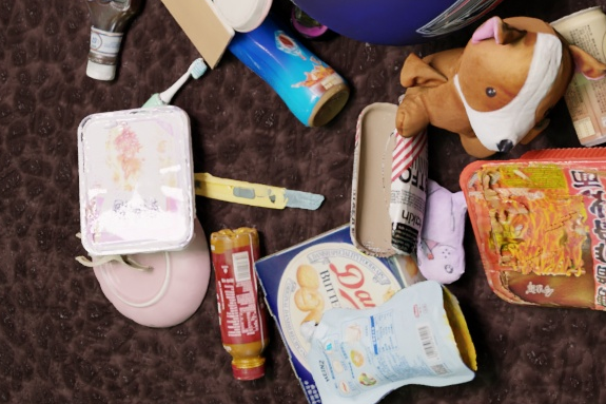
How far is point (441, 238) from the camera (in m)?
0.965
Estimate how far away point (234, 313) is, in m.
1.109
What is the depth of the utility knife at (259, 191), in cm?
113.6
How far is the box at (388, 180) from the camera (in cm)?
98.4
